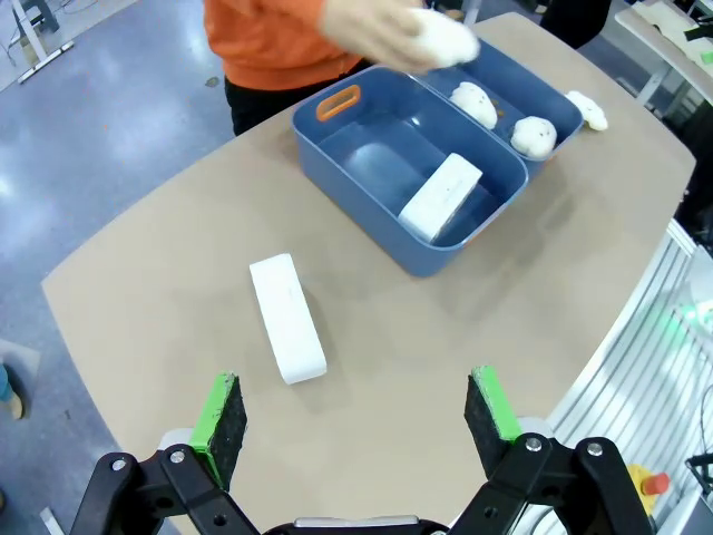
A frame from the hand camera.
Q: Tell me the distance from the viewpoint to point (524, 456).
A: Around 9.0 cm.
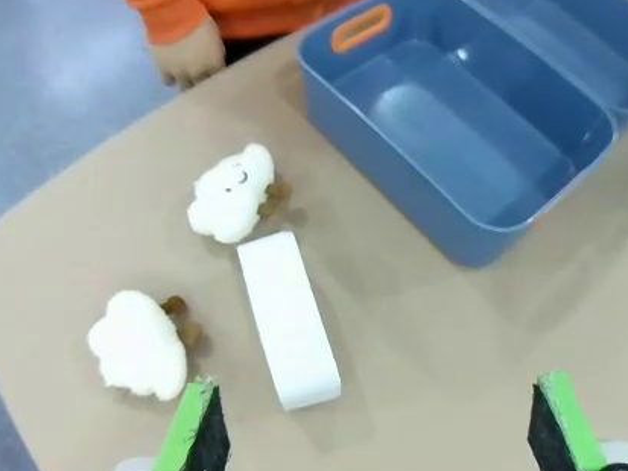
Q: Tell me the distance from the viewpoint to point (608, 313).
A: Around 47.5 cm.
